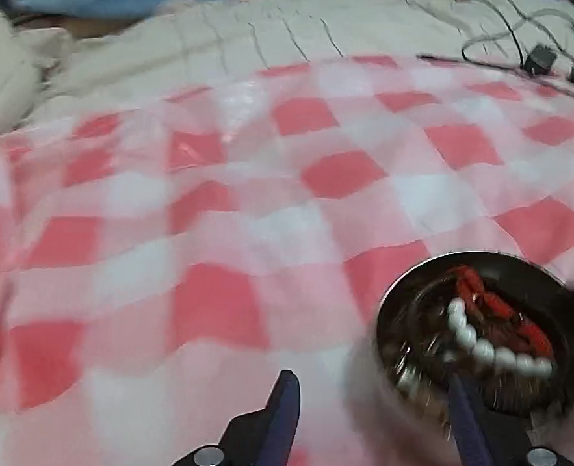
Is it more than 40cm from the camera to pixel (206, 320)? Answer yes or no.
No.
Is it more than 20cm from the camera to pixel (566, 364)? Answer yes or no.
No.
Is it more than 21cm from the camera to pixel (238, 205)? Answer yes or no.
Yes.
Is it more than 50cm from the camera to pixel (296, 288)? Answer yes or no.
No.
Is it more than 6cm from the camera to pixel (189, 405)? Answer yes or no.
Yes.
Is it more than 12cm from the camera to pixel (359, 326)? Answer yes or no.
Yes.
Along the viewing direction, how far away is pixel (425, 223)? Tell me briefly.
Looks like 25.0cm.
